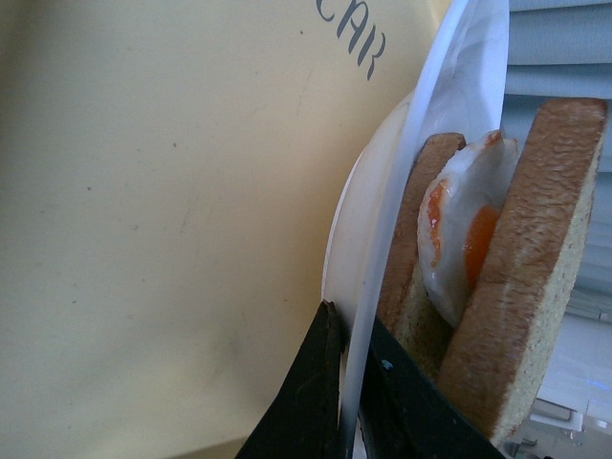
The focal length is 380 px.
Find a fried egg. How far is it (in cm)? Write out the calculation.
Location: (462, 203)
Endpoints: (430, 298), (485, 136)
Apparent span = √((485 - 430)² + (298 - 136)²) = 171 px
Actual span ≈ 5.7 cm
Distance from the camera = focal length × actual span / apparent span = 380 × 5.7 / 171 = 12.7 cm
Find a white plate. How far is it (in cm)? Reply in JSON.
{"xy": [457, 96], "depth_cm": 15.1}
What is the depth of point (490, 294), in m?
0.10
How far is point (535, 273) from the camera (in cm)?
9.6
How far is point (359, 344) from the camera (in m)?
0.08
